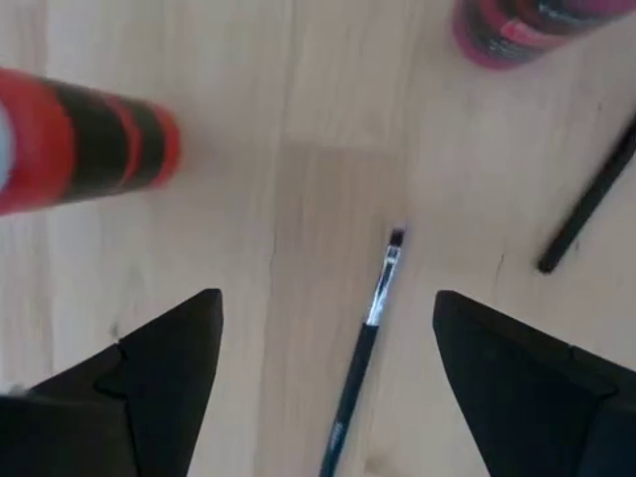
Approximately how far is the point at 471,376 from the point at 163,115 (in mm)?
129

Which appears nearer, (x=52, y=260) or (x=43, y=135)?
(x=43, y=135)

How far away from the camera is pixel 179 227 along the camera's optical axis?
0.167m

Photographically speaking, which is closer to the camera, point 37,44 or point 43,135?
point 43,135

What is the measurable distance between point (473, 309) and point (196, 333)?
58 millimetres

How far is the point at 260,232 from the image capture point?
16.5 cm

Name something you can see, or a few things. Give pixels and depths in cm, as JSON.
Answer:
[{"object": "pink bottle", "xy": [533, 24], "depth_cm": 10.1}, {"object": "red bottle", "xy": [28, 133], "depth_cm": 8.6}, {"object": "thin brush", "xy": [363, 347], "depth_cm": 16.7}]

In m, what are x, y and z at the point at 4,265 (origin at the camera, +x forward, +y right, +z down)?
(0.178, -0.136, 0.012)

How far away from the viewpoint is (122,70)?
15.7cm

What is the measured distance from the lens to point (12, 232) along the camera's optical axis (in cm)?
17.4

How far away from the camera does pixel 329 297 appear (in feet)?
0.549

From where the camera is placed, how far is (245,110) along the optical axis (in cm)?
15.6

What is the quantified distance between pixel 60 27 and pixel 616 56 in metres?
0.195

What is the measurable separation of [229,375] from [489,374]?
0.121m

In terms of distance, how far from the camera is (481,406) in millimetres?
87

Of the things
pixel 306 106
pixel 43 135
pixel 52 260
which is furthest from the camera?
pixel 52 260

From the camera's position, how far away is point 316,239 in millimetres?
163

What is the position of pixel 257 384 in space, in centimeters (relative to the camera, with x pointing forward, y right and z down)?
(17.8, -2.5, 6.1)
